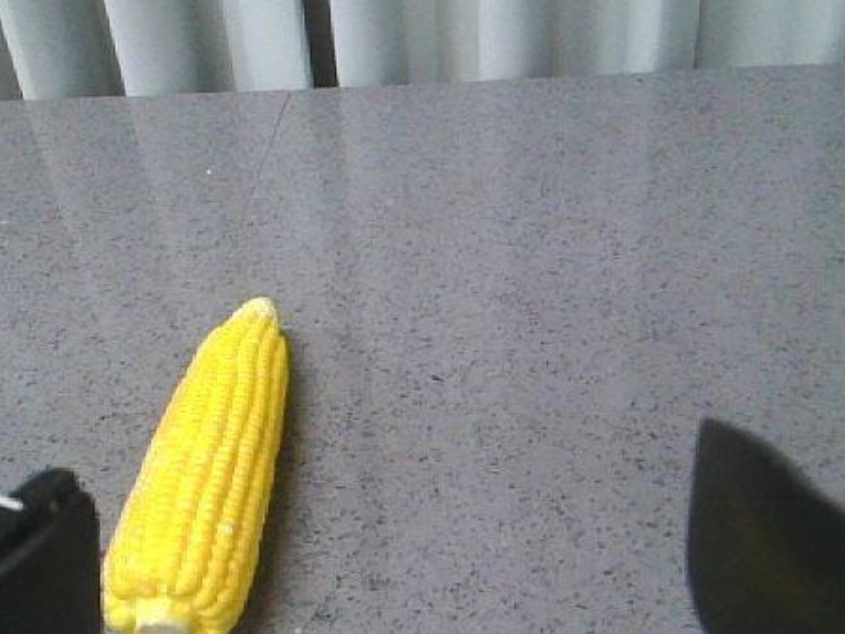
- State the up/down offset of the corn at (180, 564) from the gripper's pointing line in the gripper's own frame. (Unit: millimeters) Reply in plain English.
- Around 124 mm down, I think.
- what depth is the corn at
(Unit: millimeters) Reply in plain English.
- Roughly 304 mm from the viewpoint.
- Is the corn on the gripper's right or left side? Reply in plain English.
- Looks like left.
